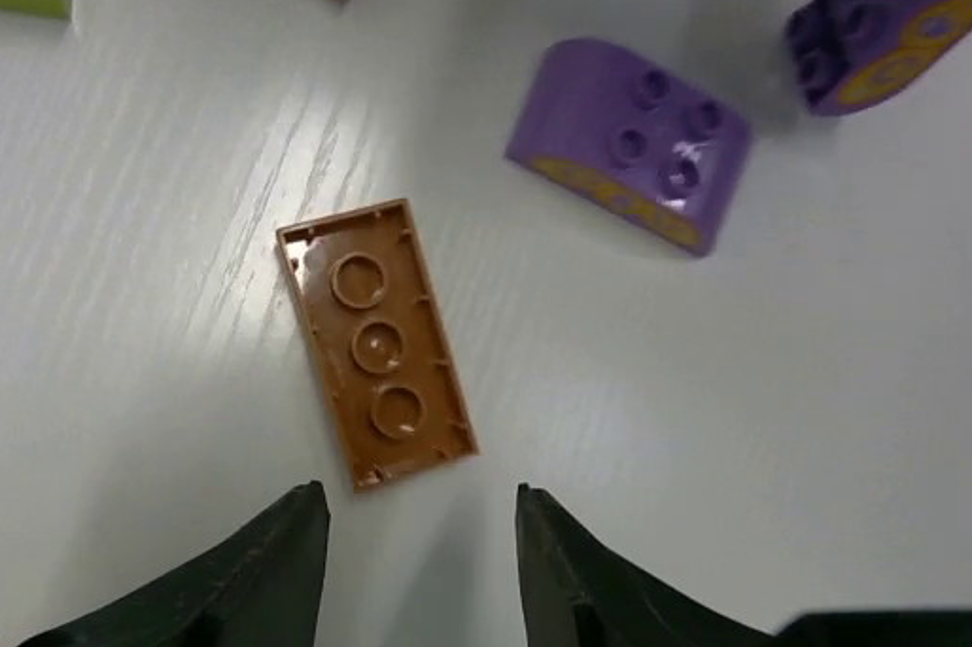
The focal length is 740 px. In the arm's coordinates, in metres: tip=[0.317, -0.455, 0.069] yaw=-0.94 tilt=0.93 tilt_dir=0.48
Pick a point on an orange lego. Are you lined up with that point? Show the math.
Orange lego: at (354, 263)
Going straight down, the gripper lands at: (393, 491)
Error right in the picture ~ -0.010 m
Error up in the picture ~ 0.054 m
Picture right, in the arm's axes = (cos(yaw), sin(yaw)) = (cos(-0.94), sin(-0.94)) = (0.590, -0.808)
Picture up, in the arm's axes = (-sin(yaw), cos(yaw)) = (0.808, 0.590)
Move = error right * picture right + error up * picture up = -0.010 * (0.590, -0.808) + 0.054 * (0.808, 0.590) = (0.038, 0.040) m
Target = tip + move = (0.317, -0.455) + (0.038, 0.040) = (0.355, -0.415) m
Distance to move = sqrt(0.038**2 + 0.040**2) = 0.055 m
Lined up (within 0.02 m)? 0.055 >= 0.02, so no
